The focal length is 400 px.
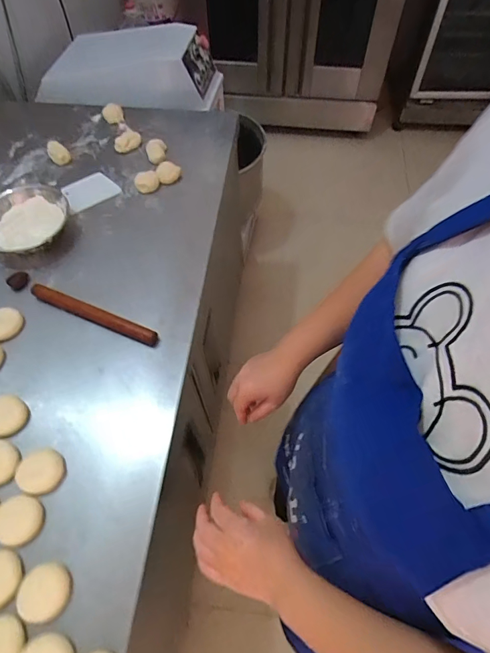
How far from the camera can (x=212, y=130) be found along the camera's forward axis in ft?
3.42

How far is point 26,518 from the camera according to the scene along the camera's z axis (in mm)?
583

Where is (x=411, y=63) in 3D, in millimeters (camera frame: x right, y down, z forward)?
(863, -1363, 2056)

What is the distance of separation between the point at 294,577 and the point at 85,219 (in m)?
0.82

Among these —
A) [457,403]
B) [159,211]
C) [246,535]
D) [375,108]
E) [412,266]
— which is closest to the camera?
[457,403]

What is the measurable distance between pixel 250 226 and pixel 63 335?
115.8 centimetres

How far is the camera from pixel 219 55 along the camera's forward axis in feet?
5.83

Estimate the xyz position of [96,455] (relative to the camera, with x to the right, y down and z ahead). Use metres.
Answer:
(-0.245, 0.213, 0.654)

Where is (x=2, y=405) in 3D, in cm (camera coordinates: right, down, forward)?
(-41.5, 13.6, 67.7)

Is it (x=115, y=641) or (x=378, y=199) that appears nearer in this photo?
(x=115, y=641)

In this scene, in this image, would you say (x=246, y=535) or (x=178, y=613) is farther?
(x=178, y=613)

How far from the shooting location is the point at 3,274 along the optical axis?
839 millimetres

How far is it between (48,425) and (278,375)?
403 millimetres

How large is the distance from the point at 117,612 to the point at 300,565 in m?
0.28

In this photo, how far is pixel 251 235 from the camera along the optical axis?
1840 mm

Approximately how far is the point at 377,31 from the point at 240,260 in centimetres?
120.8

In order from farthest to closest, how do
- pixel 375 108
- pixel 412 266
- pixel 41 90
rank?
1. pixel 375 108
2. pixel 41 90
3. pixel 412 266

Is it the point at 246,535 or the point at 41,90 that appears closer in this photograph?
the point at 246,535

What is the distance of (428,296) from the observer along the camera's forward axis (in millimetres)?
270

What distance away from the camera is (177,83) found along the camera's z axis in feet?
3.81

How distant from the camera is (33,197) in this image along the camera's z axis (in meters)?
0.90

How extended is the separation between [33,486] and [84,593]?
170 millimetres

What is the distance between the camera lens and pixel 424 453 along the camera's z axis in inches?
9.20
